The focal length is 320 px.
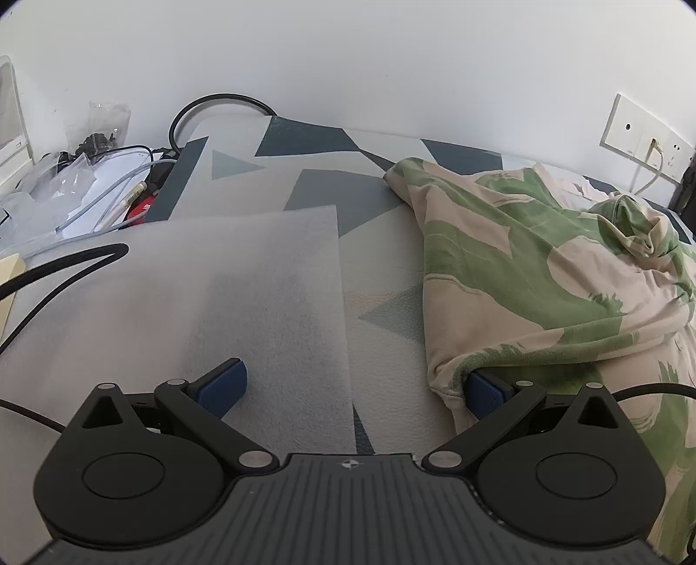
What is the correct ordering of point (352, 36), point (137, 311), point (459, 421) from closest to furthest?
point (459, 421)
point (137, 311)
point (352, 36)

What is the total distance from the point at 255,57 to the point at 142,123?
0.176m

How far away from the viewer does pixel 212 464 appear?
5.7 cm

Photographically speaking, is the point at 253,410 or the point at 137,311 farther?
the point at 137,311

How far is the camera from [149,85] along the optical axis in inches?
11.24

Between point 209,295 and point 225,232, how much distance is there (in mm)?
61

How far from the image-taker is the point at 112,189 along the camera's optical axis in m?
0.271

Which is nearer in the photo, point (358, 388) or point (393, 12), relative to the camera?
point (358, 388)

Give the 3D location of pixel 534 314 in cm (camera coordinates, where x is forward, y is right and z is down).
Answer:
(17.0, 11.1, 1.5)

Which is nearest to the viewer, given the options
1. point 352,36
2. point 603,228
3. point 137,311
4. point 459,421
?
point 459,421

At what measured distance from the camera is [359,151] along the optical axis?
1.025ft

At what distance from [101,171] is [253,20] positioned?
9.99 inches

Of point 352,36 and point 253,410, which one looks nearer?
point 253,410

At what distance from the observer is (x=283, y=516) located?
4.5 centimetres

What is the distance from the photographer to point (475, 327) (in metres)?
0.156

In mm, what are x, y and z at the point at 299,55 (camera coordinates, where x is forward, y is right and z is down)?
(289, -55, -260)

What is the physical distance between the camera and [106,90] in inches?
10.77

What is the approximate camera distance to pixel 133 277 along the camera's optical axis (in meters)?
0.185

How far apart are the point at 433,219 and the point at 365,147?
0.165 metres

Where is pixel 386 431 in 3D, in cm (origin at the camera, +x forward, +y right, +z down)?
(13.2, 1.7, 6.4)

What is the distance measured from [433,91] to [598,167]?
1.002 feet

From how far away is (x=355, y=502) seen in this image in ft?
0.162

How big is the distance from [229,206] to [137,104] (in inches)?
9.92
